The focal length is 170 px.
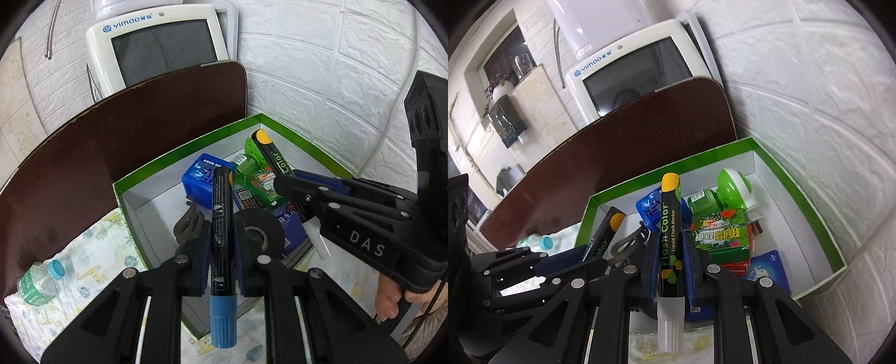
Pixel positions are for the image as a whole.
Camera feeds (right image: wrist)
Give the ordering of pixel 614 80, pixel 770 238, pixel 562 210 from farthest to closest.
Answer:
pixel 562 210
pixel 614 80
pixel 770 238

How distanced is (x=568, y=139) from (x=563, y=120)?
591 mm

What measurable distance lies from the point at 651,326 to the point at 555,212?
0.275 meters

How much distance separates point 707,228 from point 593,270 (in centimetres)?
11.4

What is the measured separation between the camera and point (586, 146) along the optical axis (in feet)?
0.733

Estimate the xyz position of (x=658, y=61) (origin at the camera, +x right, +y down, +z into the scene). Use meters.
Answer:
(-0.019, -0.196, 0.206)

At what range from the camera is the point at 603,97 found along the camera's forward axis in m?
0.225

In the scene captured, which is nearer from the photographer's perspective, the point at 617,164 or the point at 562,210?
the point at 617,164

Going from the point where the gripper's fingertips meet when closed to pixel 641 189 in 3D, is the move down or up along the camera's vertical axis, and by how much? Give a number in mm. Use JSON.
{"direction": "up", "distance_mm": 40}

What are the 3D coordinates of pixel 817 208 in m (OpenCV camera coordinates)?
(0.154, 0.017, 0.133)

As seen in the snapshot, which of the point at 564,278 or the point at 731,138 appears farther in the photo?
the point at 731,138

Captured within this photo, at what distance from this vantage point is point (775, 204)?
0.657 feet

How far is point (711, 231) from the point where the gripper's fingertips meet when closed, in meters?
0.050

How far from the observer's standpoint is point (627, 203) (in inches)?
10.98

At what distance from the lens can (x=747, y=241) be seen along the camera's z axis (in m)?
0.131

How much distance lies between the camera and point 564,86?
0.345 meters

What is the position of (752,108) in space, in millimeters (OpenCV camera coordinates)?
(111, -112, 195)

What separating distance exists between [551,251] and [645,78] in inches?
15.70

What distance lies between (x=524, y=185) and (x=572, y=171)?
0.125 meters

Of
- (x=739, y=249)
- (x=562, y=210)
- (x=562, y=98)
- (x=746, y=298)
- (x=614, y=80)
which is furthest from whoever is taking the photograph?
(x=562, y=98)

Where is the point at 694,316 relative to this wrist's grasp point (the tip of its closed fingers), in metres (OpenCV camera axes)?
(0.021, 0.084, 0.003)

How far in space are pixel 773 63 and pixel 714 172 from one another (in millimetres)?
171

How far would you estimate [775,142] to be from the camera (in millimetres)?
181

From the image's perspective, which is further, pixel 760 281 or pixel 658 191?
pixel 658 191

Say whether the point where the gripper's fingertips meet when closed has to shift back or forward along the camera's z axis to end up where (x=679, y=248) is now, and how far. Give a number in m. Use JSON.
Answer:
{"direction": "back", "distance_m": 0.019}

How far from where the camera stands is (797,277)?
12.7 cm

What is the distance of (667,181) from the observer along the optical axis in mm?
136
